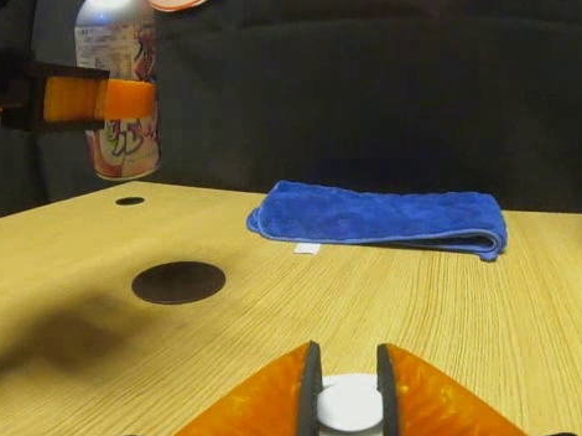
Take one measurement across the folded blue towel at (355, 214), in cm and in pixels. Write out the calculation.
Real size ≈ 32.4 cm
Edge pixels: (259, 205), (506, 229)
Apparent size = sqrt((506 - 259)^2 + (229 - 205)^2) = 248 px
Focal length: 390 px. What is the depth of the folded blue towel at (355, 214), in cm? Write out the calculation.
Depth = focal length * real size / apparent size = 390 * 32.4 / 248 = 51.0 cm
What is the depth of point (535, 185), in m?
0.521
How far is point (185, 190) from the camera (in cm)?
70.7
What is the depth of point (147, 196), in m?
0.682
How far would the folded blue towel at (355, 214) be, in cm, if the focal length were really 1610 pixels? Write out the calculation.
Depth = focal length * real size / apparent size = 1610 * 32.4 / 248 = 210.3 cm
